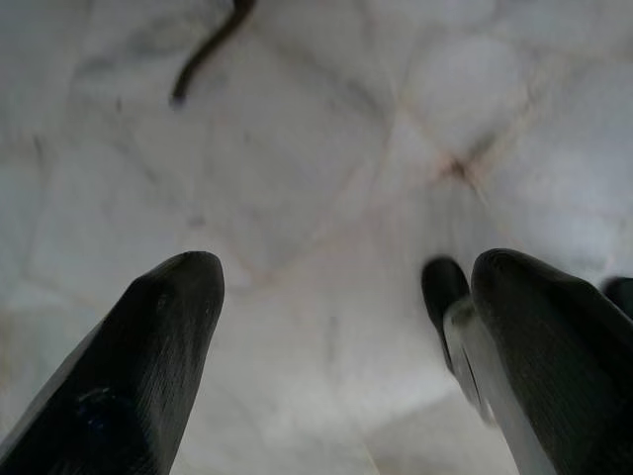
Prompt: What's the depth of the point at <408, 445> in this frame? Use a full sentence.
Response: Seen from the camera, the point at <408, 445> lies at a depth of 65.6 centimeters.

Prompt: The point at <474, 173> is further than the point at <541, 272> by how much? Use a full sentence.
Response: Subtracting the depth of the point at <541, 272> from that of the point at <474, 173> gives 56.5 centimeters.

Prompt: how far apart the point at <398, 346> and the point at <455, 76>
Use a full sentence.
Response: Taking depth into account, the point at <398, 346> and the point at <455, 76> are 45.4 centimeters apart.

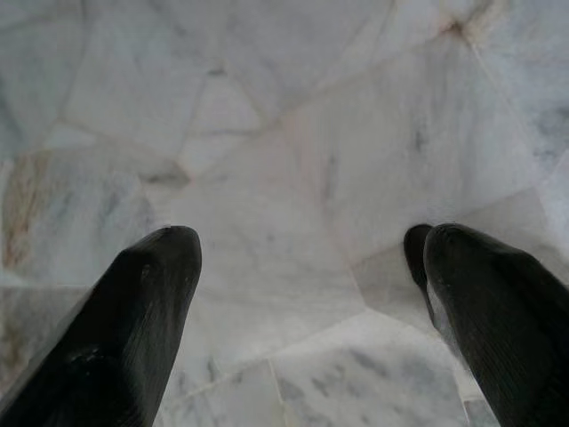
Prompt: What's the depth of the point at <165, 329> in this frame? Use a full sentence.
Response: Seen from the camera, the point at <165, 329> lies at a depth of 7.6 centimeters.

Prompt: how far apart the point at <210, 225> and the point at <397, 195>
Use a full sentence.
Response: Taking depth into account, the point at <210, 225> and the point at <397, 195> are 37.1 centimeters apart.

